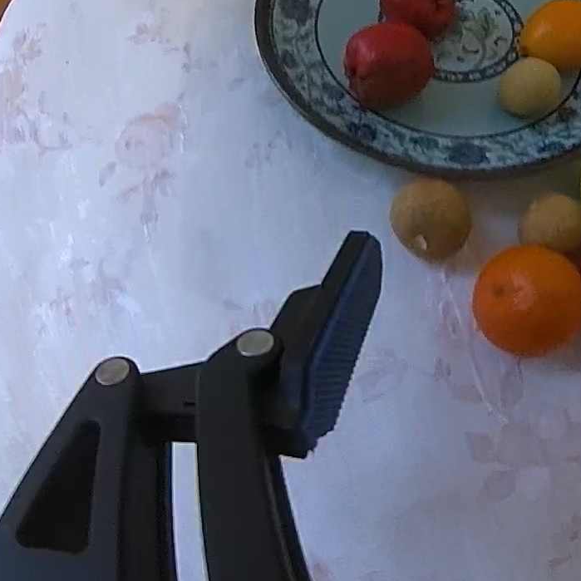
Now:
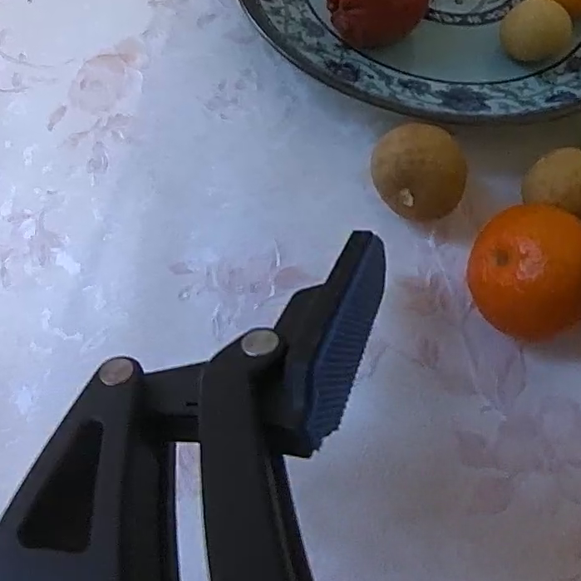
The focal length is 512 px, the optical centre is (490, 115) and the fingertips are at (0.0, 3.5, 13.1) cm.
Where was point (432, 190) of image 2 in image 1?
[442, 237]
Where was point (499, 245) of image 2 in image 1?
[497, 279]
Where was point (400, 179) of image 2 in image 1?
[415, 228]
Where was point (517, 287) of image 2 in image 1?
[513, 314]
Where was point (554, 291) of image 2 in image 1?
[544, 317]
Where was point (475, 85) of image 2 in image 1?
[477, 138]
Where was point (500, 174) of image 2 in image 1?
[500, 219]
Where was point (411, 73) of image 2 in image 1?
[421, 130]
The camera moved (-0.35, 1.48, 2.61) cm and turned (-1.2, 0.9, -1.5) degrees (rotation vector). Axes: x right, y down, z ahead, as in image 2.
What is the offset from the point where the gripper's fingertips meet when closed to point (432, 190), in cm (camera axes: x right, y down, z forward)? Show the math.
In image 1: (442, 237)
Lens distortion: small
Corrected for the turn = (442, 237) rotated by (1.2, -0.9, 1.5) degrees = (431, 225)
Disparity in y = 225 - 190 = 35 px
Pixels from centre = 225 - 115 = 110 px
Depth = (focal length * move down - pixels from centre * move ahead) / disparity = (512 * 1.48 - 110 * 2.61) / 35 = (757.76 - 287.1) / 35 = 470.66 / 35 = 13.4 cm
Right of the camera = (x - centre x) * depth / focal length = (432 - 490) * 13.4 / 512 = -1.5 cm
Down from the camera = (y - centre y) * depth / focal length = (190 - 115) * 13.4 / 512 = 2.0 cm
From the fingertips = (right, down, depth) - fingertips = (-1.5, 2.0, 13.4) - (0.0, 3.5, 13.1) = (-1.5, -1.5, 0.3) cm
Would closing now pinch that exact spot? maybe
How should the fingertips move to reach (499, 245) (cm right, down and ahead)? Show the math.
In image 1: (497, 279)
Lens distortion: too large to triangulate
Estimated depth: about 11.8 cm
Right of the camera = (x - centre x) * depth / focal length = (499 - 490) * 11.8 / 512 = 0.2 cm
Down from the camera = (y - centre y) * depth / focal length = (245 - 115) * 11.8 / 512 = 3.0 cm
From the fingertips = (right, down, depth) - fingertips = (0.2, 3.0, 11.8) - (0.0, 3.5, 13.1) = (0.2, -0.5, -1.3) cm
Would closing now pinch that exact spot? yes
